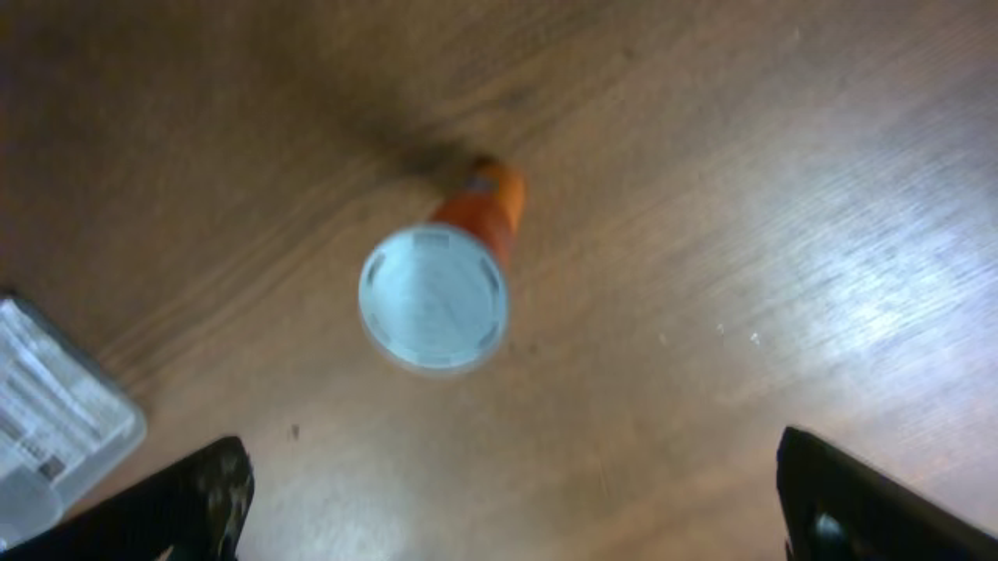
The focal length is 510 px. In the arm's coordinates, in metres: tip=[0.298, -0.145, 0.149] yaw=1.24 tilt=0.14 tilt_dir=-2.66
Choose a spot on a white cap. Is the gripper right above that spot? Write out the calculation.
White cap: pixel (434, 295)
Spot straight below the gripper: (529, 243)
Gap right in the picture ≈ -0.016 m
Gap up in the picture ≈ 0.024 m, after correcting for the viewing angle (in raw pixels, the point is below the landing spot)
Picture right, in the arm's axes = (cos(yaw), sin(yaw)) = (cos(1.24), sin(1.24)) = (0.325, 0.946)
Picture up, in the arm's axes = (-sin(yaw), cos(yaw)) = (-0.946, 0.325)
Move = gap right × picture right + gap up × picture up = -0.016 × (0.325, 0.946) + 0.024 × (-0.946, 0.325) = (-0.028, -0.007) m
New position = tip + move = (0.298, -0.145) + (-0.028, -0.007) = (0.270, -0.152) m
Length of the move = √((-0.028)² + (-0.007)²) = 0.029 m
Lined up (within 0.02 m)? 0.029 ≥ 0.02, so no
